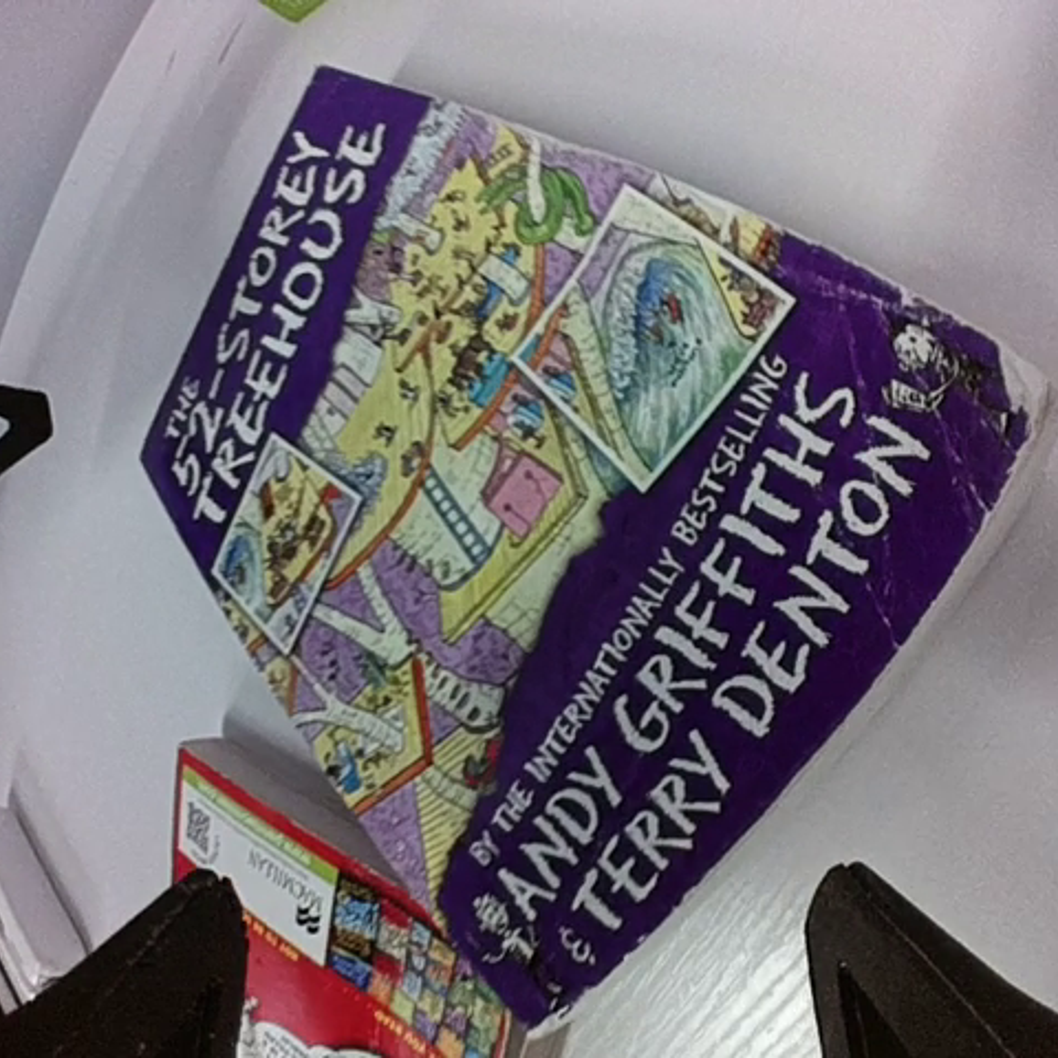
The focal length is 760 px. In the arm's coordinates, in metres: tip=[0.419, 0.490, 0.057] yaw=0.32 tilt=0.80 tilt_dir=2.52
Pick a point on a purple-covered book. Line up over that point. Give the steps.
Purple-covered book: pixel (571, 483)
Going straight down, the gripper lands at: (608, 876)
Offset right in the image: about -0.008 m
Offset up in the image: about 0.063 m
Image right, in the arm's axes = (cos(yaw), sin(yaw)) = (cos(0.32), sin(0.32)) = (0.949, 0.315)
Image up, in the arm's axes = (-sin(yaw), cos(yaw)) = (-0.315, 0.949)
Move = offset right * image right + offset up * image up = -0.008 * (0.949, 0.315) + 0.063 * (-0.315, 0.949) = (-0.027, 0.057) m
Goal = tip + move = (0.419, 0.490) + (-0.027, 0.057) = (0.392, 0.547) m
Length of the move = sqrt((-0.027)^2 + 0.057^2) = 0.063 m
Lined up before moving (within 0.02 m)? 0.063 >= 0.02, so no
